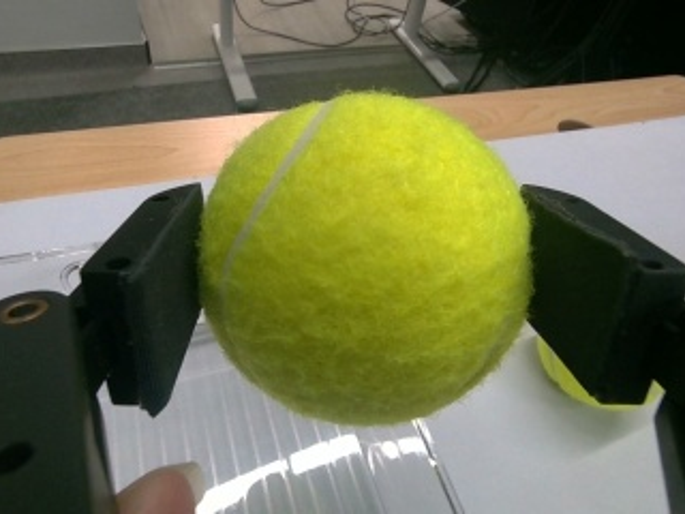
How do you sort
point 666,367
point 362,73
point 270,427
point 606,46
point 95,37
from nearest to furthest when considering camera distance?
point 666,367 < point 270,427 < point 606,46 < point 95,37 < point 362,73

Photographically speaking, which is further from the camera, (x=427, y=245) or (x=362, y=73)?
(x=362, y=73)

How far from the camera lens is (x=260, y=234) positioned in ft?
0.270

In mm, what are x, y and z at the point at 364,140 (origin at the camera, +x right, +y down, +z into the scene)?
(4, -21, 82)

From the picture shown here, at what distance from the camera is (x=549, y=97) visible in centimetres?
53.0

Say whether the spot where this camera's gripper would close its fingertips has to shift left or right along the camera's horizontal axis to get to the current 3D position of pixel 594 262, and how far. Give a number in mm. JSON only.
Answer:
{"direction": "right", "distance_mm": 44}

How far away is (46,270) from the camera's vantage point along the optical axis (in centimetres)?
19.2

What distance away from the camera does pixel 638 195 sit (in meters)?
0.401

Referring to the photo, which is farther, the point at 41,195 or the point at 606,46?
the point at 606,46

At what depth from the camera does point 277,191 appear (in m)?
0.082

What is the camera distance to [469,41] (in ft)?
6.740

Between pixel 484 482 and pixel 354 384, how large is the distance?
181mm

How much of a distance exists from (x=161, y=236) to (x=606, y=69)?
1.697 metres

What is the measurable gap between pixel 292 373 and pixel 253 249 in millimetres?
25

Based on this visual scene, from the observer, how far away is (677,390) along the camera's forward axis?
0.076 meters

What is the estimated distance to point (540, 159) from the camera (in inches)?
16.24

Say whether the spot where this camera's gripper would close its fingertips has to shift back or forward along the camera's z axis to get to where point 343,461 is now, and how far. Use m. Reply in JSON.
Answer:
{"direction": "forward", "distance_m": 0.116}

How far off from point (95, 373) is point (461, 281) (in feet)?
0.210

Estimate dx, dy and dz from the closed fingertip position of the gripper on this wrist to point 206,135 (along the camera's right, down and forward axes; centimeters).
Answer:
(-11.9, -10.0, 28.9)

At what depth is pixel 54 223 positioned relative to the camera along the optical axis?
0.949 feet

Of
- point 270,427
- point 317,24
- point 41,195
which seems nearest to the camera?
point 270,427

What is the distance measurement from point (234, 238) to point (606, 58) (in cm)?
167.7

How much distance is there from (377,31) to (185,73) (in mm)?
890

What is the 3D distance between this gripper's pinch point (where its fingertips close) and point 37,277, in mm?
158

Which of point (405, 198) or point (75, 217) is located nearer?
point (405, 198)

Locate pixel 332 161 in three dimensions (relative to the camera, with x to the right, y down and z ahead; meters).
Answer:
(-0.002, -0.017, 0.081)

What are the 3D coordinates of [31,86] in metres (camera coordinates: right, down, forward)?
(-0.990, -0.541, 1.437)
